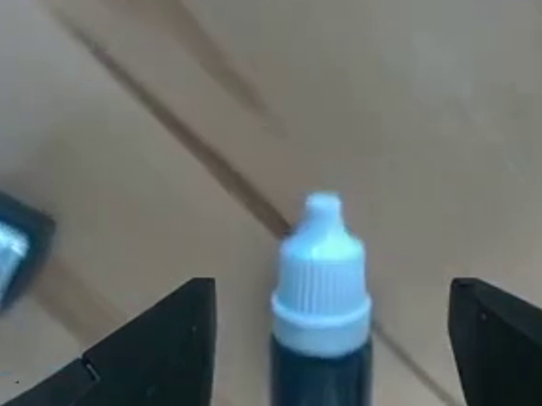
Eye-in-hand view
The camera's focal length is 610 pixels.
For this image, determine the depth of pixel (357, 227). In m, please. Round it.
0.12 metres.
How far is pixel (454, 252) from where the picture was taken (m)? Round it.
0.12 metres.
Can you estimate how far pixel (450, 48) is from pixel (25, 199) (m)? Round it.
0.08 metres.
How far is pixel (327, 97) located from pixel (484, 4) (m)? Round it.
0.03 metres.
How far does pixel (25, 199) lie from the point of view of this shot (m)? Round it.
0.12 metres.
